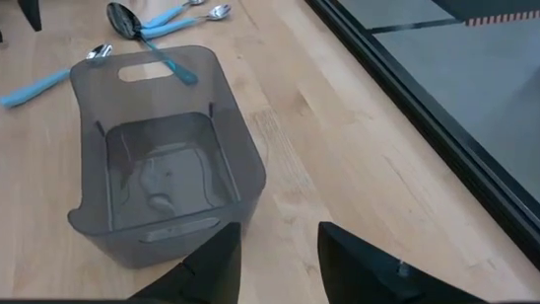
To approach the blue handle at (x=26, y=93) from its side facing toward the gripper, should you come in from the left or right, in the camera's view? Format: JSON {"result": "right"}
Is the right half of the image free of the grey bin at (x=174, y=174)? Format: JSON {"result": "yes"}
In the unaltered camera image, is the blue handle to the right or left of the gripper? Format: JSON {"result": "left"}
